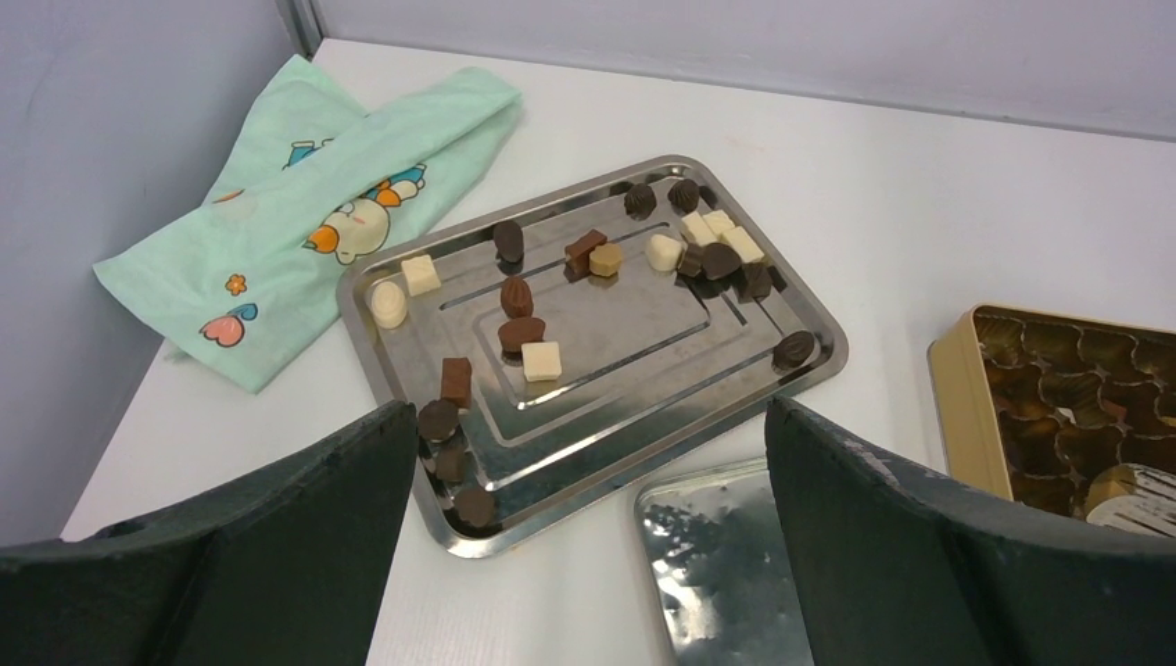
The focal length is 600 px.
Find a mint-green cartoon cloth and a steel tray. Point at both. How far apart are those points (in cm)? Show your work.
Mint-green cartoon cloth: pixel (226, 280), depth ≈ 44.0 cm
Steel tray: pixel (667, 380), depth ≈ 45.6 cm
Gap in the image plane ≈ 33.6 cm
Depth gap = 45.6 − 44.0 = 1.6 cm
Distance = √(gap in the image plane² + depth gap²) = √(33.6² + 1.6²) = 33.6 cm
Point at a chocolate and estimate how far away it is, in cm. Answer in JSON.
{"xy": [508, 232], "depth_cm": 49.8}
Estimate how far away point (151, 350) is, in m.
0.47
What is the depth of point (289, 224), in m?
0.46
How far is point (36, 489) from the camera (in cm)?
38.8
